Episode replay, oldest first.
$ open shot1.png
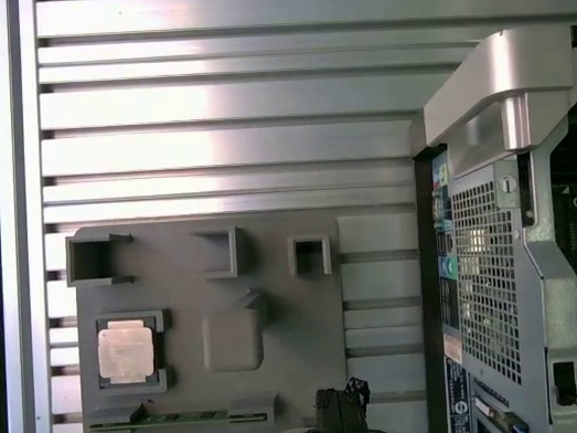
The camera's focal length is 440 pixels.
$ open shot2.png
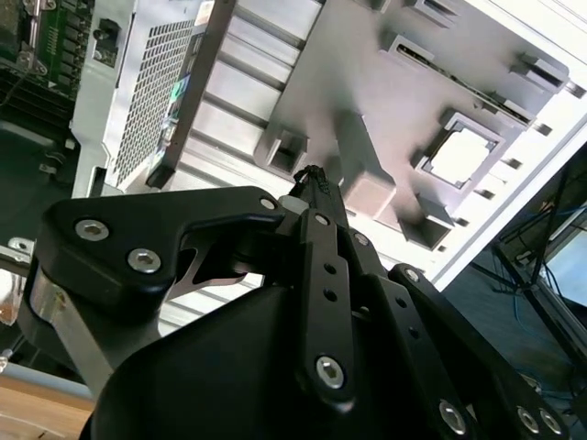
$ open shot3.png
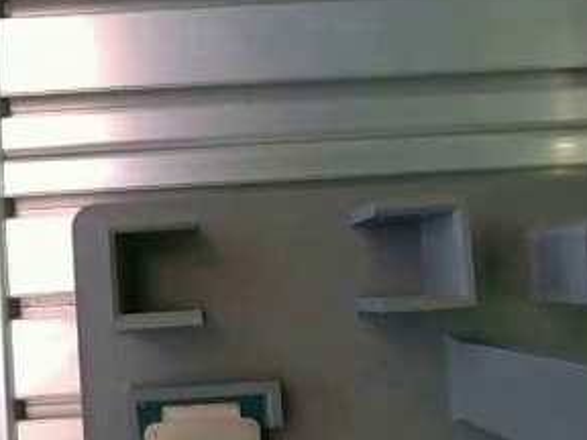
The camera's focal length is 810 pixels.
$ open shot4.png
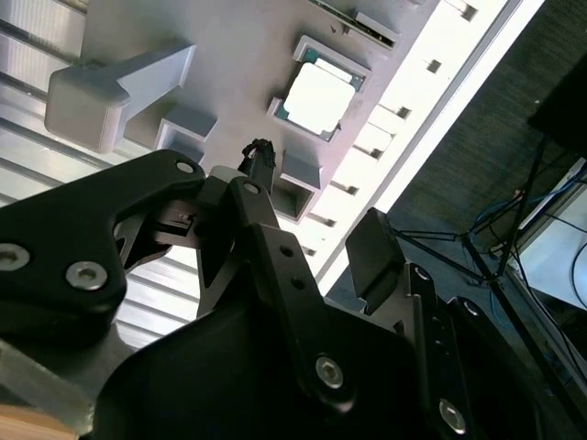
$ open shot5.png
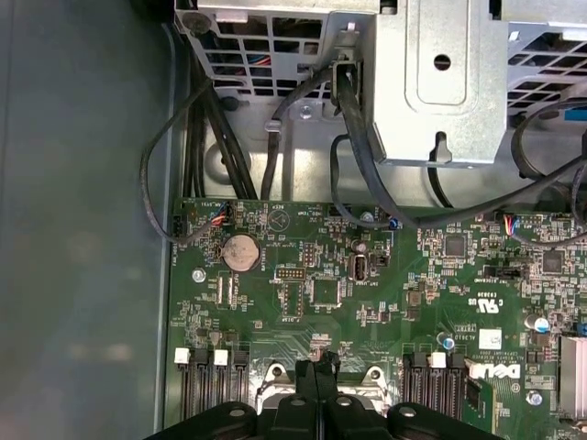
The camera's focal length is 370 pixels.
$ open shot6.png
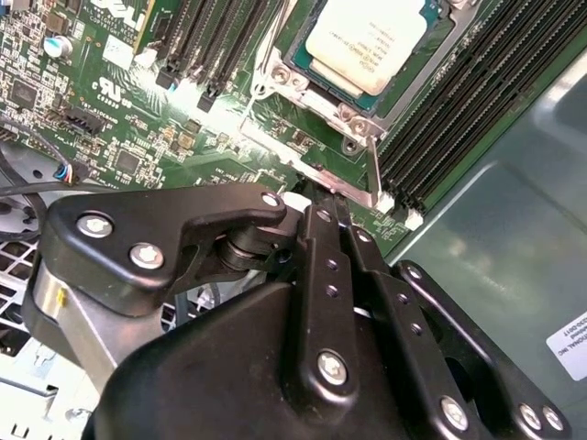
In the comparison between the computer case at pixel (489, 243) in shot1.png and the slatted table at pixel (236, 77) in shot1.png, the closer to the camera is the computer case.
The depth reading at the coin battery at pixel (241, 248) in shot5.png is 20.2 cm.
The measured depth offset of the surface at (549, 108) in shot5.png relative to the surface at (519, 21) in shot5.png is 6.7 cm.
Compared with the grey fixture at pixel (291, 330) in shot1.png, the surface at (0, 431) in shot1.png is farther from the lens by 83.1 cm.
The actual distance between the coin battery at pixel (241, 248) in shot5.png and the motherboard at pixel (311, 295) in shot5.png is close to 4.8 cm.
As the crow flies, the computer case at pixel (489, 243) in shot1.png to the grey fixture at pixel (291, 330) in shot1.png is 17.6 cm.
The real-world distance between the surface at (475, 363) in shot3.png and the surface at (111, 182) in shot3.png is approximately 15.3 cm.
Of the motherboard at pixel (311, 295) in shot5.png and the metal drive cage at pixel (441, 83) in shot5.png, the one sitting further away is the motherboard.
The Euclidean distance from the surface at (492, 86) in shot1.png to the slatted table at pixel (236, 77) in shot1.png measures 23.0 cm.
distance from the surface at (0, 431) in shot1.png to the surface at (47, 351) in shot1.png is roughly 110.8 cm
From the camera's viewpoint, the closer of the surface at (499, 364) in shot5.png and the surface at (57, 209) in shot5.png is the surface at (57, 209) in shot5.png.
